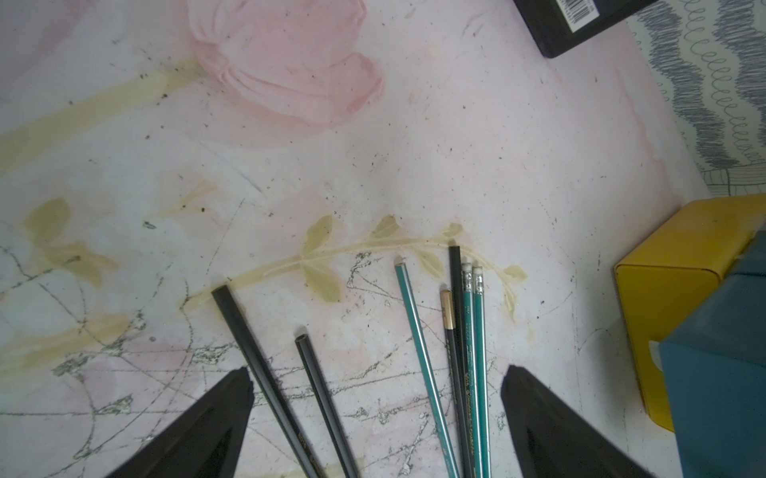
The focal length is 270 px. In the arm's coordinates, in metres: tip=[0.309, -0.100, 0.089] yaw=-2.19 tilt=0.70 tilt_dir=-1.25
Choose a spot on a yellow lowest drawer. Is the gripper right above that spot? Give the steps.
Yellow lowest drawer: at (674, 269)
Spot straight below the gripper: (324, 332)
Offset right in the picture ≈ 0.304 m
Offset up in the picture ≈ 0.028 m
Picture right, in the arm's axes = (cos(yaw), sin(yaw)) = (cos(-2.19), sin(-2.19)) = (-0.580, -0.814)
Picture up, in the arm's axes = (-sin(yaw), cos(yaw)) = (0.814, -0.580)
Move = offset right · picture right + offset up · picture up = 0.304 · (-0.580, -0.814) + 0.028 · (0.814, -0.580) = (-0.154, -0.264) m
Target = tip + move = (0.309, -0.100) + (-0.154, -0.264) = (0.155, -0.364) m
Length of the move = √((-0.154)² + (-0.264)²) = 0.306 m
Lined up (within 0.02 m)? 0.306 ≥ 0.02, so no
